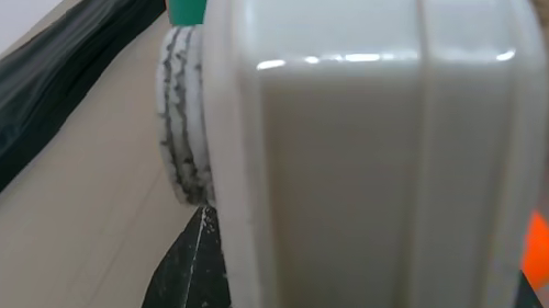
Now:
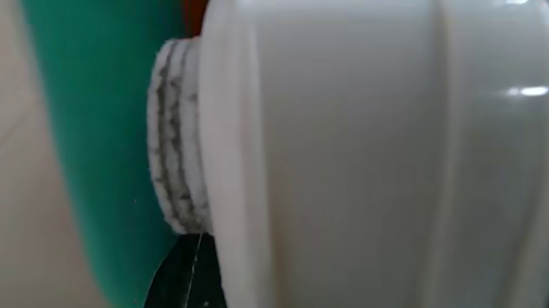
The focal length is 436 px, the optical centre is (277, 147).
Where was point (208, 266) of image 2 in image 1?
on the gripper
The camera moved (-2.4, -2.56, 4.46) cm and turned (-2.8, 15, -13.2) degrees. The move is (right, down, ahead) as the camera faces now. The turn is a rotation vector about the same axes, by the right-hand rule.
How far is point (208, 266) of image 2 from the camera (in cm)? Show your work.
In image 1: it moves with the camera, so can't triangulate
Estimated depth: about 6.7 cm
